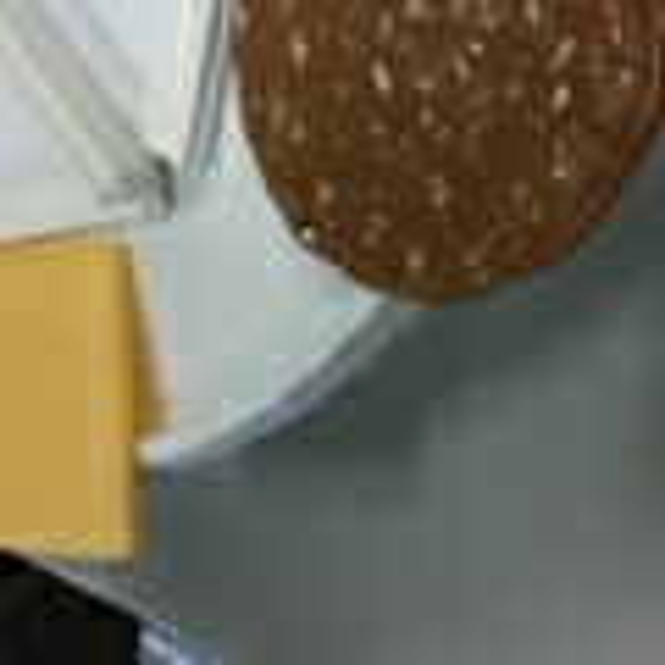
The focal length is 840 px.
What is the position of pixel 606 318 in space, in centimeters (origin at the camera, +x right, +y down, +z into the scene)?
(6.3, -1.0, 21.5)

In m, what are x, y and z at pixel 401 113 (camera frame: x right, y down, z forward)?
(0.006, -0.036, 0.125)

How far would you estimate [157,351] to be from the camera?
17.1cm

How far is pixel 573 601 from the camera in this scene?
0.764 feet

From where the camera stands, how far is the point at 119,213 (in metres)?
0.155

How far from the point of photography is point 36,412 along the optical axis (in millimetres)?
175

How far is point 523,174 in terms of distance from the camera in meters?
0.115

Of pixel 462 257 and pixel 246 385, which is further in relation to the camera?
pixel 246 385

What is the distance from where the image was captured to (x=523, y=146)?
0.115 meters

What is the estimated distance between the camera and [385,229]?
0.130 meters

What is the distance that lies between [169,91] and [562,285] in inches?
4.64

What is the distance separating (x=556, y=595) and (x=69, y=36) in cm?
18.3

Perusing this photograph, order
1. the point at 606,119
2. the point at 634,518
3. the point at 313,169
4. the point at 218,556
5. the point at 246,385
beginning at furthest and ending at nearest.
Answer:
the point at 218,556 > the point at 634,518 > the point at 246,385 > the point at 313,169 > the point at 606,119

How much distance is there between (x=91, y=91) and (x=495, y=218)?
74 millimetres

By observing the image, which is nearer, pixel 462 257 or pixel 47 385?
pixel 462 257

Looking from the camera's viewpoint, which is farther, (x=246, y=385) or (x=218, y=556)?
(x=218, y=556)

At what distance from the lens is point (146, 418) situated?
0.173 meters

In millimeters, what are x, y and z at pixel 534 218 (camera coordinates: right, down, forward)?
(24, -19, 115)

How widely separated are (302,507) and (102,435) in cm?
11.4

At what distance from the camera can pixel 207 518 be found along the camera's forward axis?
29.2cm

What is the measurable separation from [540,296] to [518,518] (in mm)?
62

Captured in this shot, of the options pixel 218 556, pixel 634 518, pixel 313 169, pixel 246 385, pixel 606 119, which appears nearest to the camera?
pixel 606 119

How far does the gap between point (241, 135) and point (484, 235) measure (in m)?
0.052
